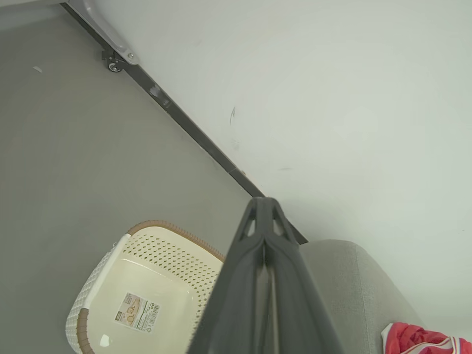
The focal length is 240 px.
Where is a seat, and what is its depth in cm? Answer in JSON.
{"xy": [347, 280], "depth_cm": 64.2}
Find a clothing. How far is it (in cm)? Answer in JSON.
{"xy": [420, 340], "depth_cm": 54.0}
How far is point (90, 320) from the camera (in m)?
0.423
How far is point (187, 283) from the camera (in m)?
0.567
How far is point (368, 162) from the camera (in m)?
0.818
